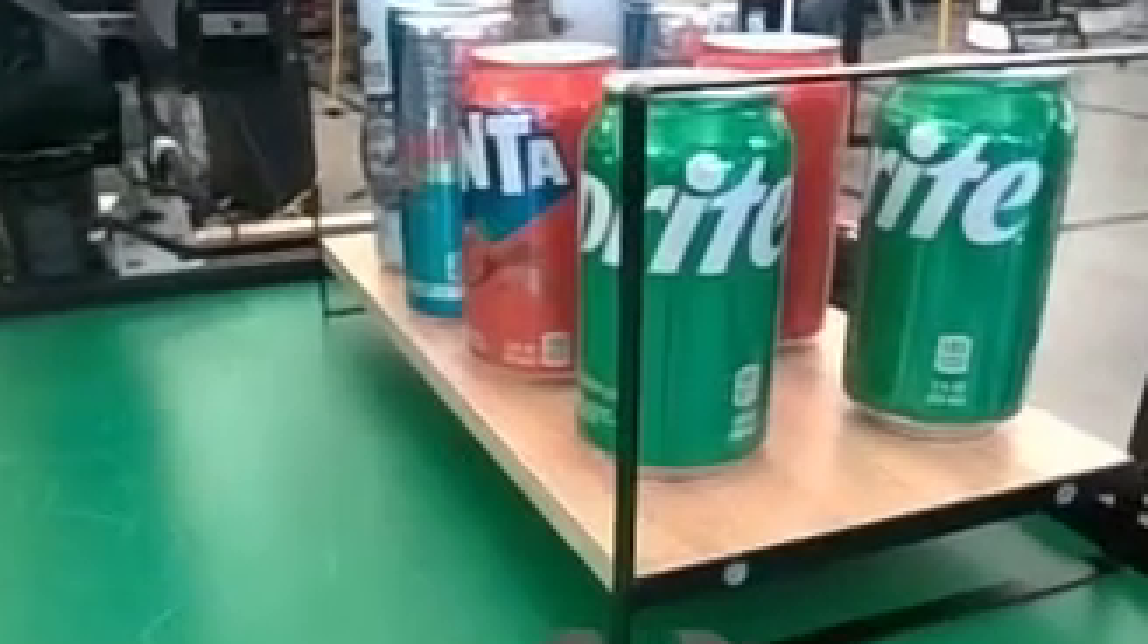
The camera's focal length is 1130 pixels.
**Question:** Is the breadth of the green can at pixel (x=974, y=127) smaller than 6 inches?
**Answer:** Yes

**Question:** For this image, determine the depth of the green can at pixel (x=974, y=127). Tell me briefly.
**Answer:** Around 14 inches.

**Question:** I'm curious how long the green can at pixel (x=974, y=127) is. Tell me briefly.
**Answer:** close to 5 inches

